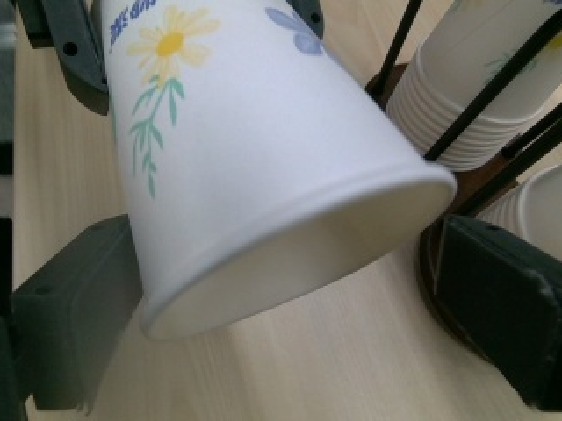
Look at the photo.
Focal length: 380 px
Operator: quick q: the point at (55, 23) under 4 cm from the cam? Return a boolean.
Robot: false
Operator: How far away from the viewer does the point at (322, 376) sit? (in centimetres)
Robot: about 18.6 cm
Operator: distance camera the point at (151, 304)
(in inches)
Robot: about 2.4 in
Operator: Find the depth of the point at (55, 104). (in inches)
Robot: about 9.2 in
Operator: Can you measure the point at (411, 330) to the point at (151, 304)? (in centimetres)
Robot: about 17.2 cm
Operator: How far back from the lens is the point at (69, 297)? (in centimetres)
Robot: about 5.8 cm
